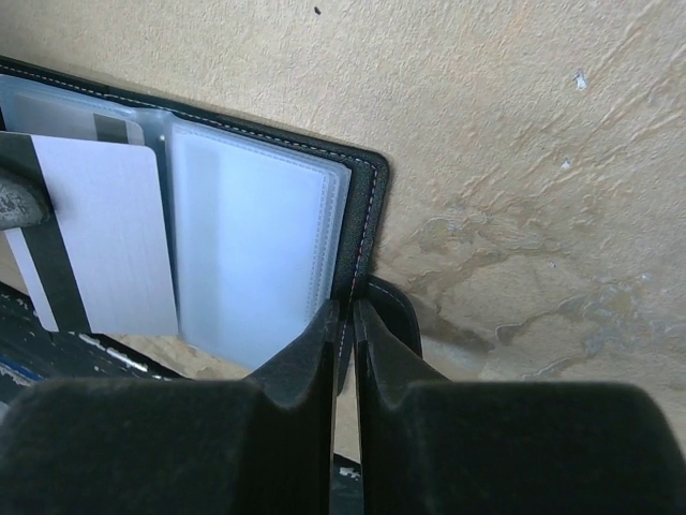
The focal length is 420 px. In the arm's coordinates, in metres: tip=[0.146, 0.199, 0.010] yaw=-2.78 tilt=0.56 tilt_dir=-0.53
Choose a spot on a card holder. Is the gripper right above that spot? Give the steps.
Card holder: pixel (272, 209)
Spot straight below the gripper: (351, 301)
Error right in the picture ≈ -0.023 m
Error up in the picture ≈ 0.035 m
Picture right, in the arm's axes = (cos(yaw), sin(yaw)) = (cos(-2.78), sin(-2.78)) = (-0.935, -0.354)
Picture up, in the arm's axes = (-sin(yaw), cos(yaw)) = (0.354, -0.935)
Move = error right · picture right + error up · picture up = -0.023 · (-0.935, -0.354) + 0.035 · (0.354, -0.935) = (0.034, -0.025) m
Goal = tip + move = (0.146, 0.199) + (0.034, -0.025) = (0.180, 0.174) m
Distance to move = √(0.034² + (-0.025)²) = 0.042 m
Lined up (within 0.02 m)? 0.042 ≥ 0.02, so no
